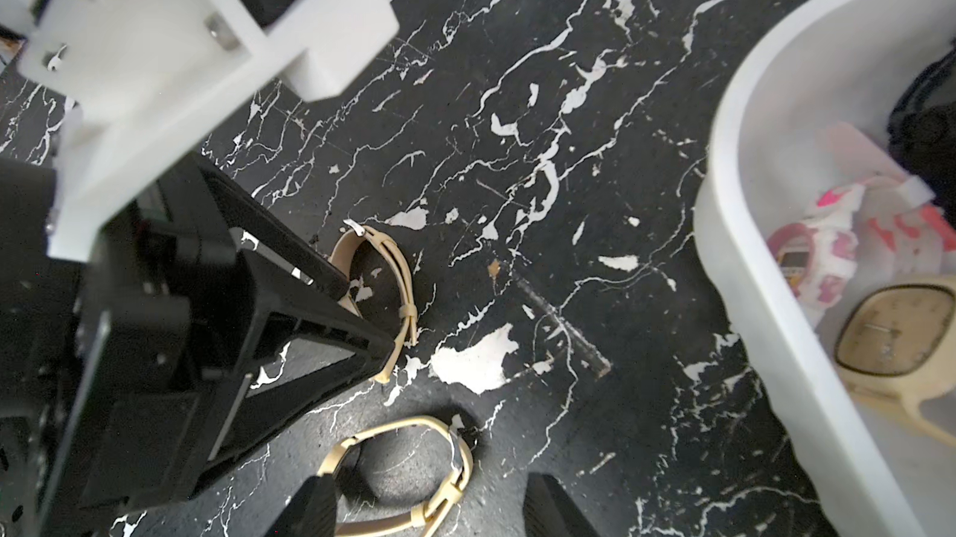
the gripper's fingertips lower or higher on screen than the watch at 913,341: lower
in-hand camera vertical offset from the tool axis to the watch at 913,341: 1.9 cm up
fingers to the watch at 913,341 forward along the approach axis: 3.1 cm
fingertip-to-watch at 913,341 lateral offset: 13.3 cm right
